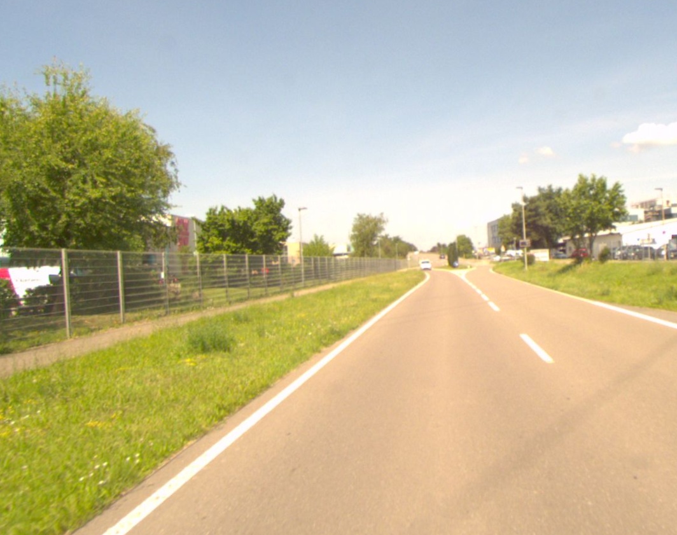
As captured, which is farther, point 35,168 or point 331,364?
point 35,168

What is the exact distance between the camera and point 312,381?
28.8 feet

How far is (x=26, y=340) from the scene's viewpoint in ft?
50.0

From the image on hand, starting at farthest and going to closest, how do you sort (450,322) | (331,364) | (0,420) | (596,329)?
(450,322)
(596,329)
(331,364)
(0,420)

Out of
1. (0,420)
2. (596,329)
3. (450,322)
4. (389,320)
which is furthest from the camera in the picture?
(389,320)

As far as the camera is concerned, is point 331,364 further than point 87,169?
No

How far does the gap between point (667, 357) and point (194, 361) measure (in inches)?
312

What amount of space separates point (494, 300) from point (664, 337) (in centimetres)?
1108

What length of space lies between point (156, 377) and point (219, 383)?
1.33 m

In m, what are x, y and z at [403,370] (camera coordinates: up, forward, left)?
(-1.55, 8.68, -1.04)

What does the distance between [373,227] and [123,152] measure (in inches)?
2406

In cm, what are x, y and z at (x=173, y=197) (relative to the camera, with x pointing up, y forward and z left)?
(322, 2840, 714)

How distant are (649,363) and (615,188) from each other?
32857mm

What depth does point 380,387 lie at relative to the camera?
772 cm

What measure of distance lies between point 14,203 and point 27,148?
66.8 inches

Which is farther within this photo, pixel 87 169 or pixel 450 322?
pixel 87 169

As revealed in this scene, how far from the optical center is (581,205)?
37225 millimetres

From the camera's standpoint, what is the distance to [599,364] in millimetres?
8229

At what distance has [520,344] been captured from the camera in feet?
34.6

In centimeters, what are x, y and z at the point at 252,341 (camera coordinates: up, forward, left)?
(-152, 1252, 161)

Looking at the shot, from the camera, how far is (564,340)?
10.7 meters

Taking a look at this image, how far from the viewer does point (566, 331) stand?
38.9 feet

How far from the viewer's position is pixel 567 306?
17609mm
